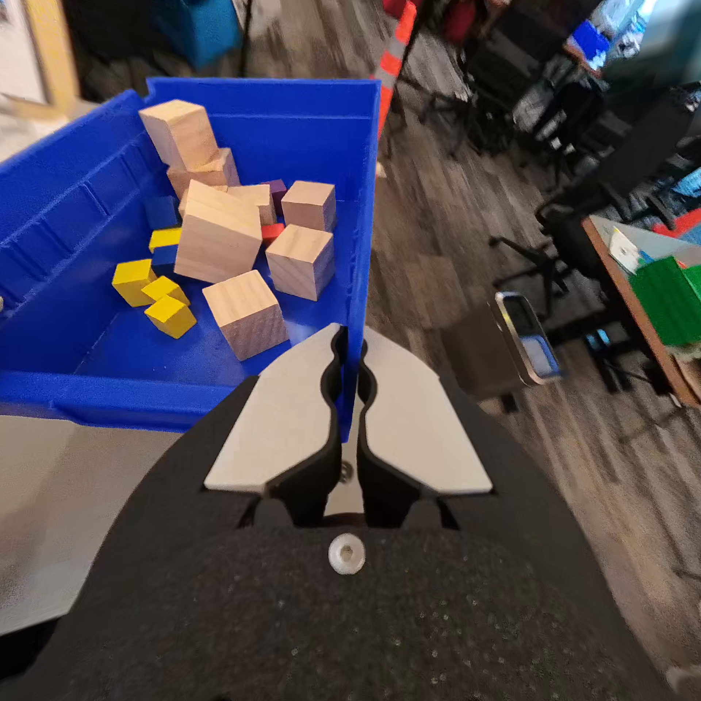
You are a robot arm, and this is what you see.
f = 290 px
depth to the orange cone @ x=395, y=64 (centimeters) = 146
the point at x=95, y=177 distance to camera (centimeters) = 21
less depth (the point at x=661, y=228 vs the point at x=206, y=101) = point at x=206, y=101
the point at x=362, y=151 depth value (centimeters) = 29
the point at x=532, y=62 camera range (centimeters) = 199
